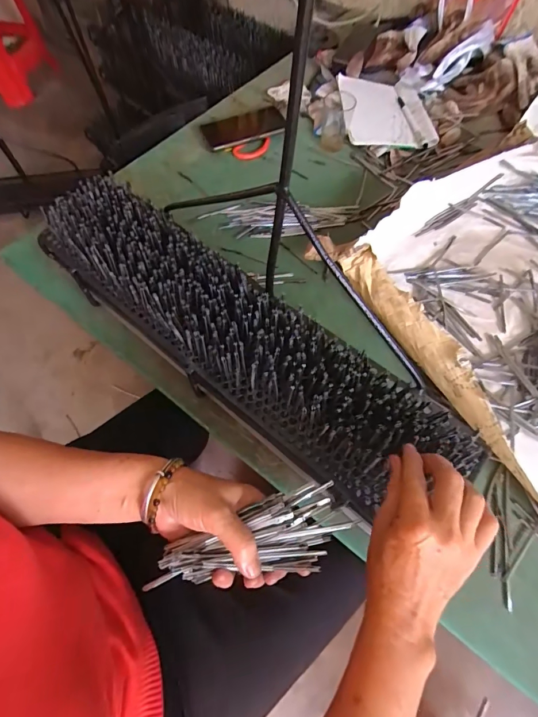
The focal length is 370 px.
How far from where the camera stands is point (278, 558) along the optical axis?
0.304m

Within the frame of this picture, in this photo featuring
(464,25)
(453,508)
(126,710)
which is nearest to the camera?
(453,508)

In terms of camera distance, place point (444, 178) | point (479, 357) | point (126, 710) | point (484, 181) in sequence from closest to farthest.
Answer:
point (126, 710)
point (479, 357)
point (444, 178)
point (484, 181)

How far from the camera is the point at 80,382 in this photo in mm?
1168

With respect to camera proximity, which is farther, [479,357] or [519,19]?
[519,19]

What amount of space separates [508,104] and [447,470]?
34.08 inches

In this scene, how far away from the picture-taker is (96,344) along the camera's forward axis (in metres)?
1.232

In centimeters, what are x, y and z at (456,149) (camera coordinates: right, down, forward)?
(36.7, -41.1, 72.8)

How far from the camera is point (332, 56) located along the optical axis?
2.766ft

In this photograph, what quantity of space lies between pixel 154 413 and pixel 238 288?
0.290m

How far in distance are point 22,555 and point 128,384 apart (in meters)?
0.915

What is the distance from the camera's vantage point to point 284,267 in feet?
1.951

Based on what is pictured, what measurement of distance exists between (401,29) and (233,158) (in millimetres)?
563

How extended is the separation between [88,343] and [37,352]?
17.9 cm

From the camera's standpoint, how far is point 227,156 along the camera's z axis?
71.3 cm

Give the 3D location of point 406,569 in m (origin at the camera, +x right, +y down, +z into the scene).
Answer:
(0.098, 0.151, 0.266)

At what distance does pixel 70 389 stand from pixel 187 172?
78.2 cm

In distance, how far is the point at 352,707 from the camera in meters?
0.248

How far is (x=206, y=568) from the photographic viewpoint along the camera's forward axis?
11.45 inches

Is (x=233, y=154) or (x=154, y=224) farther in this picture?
(x=233, y=154)

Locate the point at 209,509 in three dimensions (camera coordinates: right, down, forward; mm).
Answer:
(-47, 120, 293)

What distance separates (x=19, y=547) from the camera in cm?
28.3

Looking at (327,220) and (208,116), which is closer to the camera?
(327,220)
